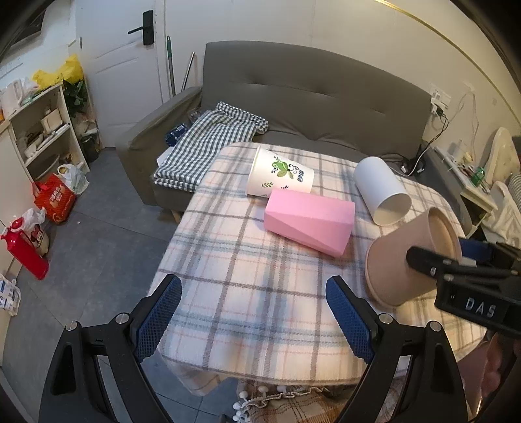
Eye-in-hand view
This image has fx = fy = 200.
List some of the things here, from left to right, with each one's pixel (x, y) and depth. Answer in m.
1. checkered cloth: [184, 168]; 0.611 m
2. plaid tablecloth: [253, 305]; 0.187 m
3. white cylindrical cup: [270, 170]; 0.238 m
4. gray sofa: [318, 101]; 0.748 m
5. white cylindrical cup: [387, 201]; 0.263 m

